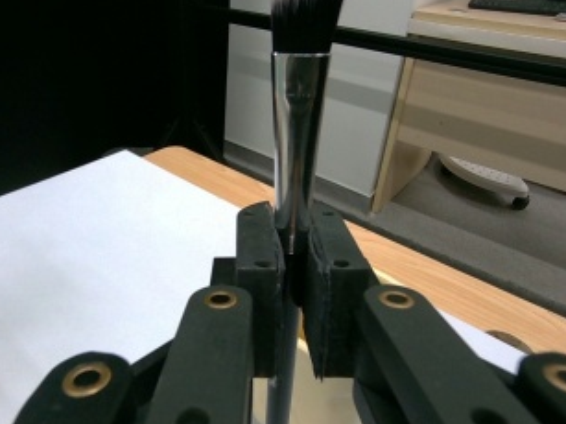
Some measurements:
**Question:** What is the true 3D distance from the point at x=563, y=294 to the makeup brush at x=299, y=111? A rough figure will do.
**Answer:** ~158 cm

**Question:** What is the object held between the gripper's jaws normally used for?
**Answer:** It is a brush, normally used for applying paint or a similar substance to a surface.

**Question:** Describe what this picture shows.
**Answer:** A black robotic gripper holds a brush with dark bristles and a shiny metal ferrule above a wooden table with a white sheet on it, with office furniture and a grey floor in the background.

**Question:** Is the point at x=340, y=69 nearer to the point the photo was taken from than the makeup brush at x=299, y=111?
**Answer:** no

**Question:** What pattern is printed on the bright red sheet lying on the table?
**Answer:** The sheet on the table is white rather than red, and it looks plain with no printed pattern.

